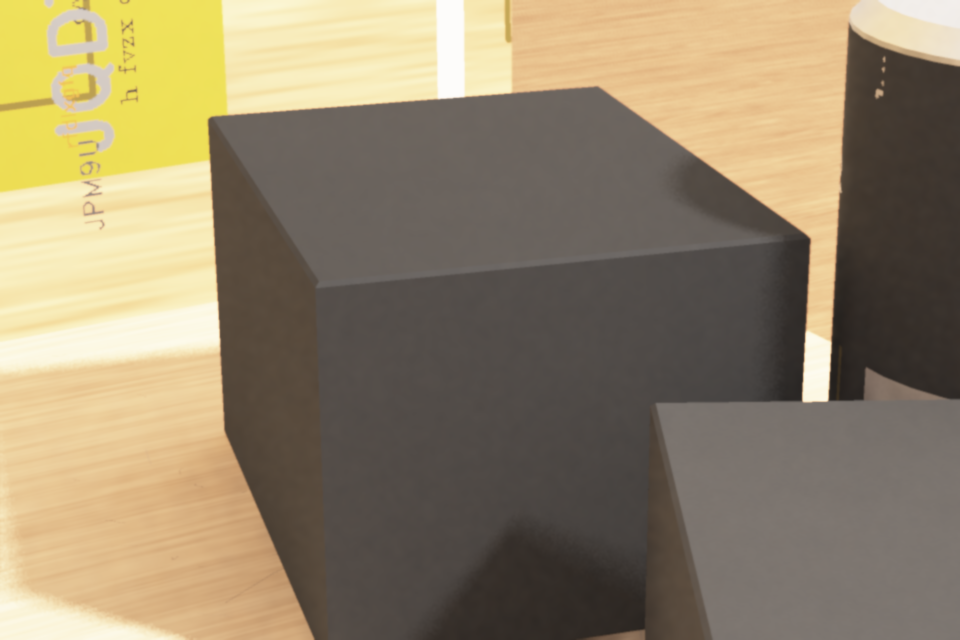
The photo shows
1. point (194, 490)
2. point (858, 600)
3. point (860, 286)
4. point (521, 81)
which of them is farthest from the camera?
point (521, 81)

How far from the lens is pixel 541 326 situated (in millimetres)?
348

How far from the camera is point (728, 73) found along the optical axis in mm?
3723

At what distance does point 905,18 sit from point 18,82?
299 millimetres

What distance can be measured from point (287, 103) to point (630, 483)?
0.907 feet

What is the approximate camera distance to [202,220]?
60.8 centimetres

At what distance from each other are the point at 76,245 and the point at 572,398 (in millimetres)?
272

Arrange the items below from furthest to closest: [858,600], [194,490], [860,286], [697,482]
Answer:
[194,490] → [860,286] → [697,482] → [858,600]

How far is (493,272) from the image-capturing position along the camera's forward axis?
1.122 ft

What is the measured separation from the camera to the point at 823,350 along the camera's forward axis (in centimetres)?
50.3

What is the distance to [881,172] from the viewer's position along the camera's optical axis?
349 mm

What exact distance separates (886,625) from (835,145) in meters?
3.06

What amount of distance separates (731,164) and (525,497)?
9.375 ft

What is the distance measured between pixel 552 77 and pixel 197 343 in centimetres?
322.9

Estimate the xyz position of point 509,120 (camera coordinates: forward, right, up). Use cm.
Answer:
(42.8, 0.6, 4.1)

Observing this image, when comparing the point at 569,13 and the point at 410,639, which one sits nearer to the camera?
the point at 410,639

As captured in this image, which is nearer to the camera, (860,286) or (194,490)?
(860,286)

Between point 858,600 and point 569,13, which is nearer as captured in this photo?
point 858,600

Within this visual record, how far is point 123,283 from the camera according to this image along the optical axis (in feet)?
1.97

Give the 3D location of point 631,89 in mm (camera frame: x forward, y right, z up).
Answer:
(3619, 263, 400)

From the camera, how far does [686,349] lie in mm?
357

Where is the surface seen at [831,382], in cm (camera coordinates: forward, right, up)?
(38.0, 6.4, -1.1)

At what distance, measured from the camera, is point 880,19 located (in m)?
0.35
